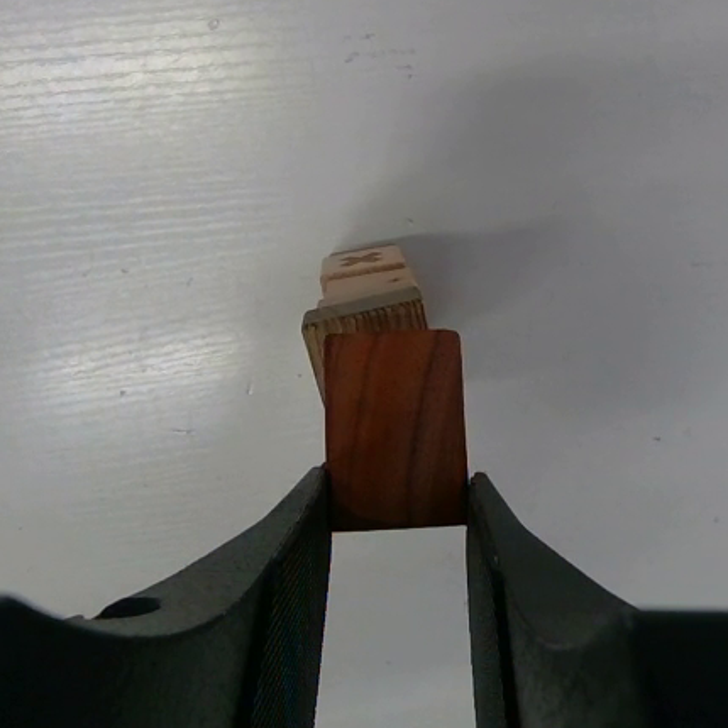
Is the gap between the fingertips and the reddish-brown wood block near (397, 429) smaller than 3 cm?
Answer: Yes
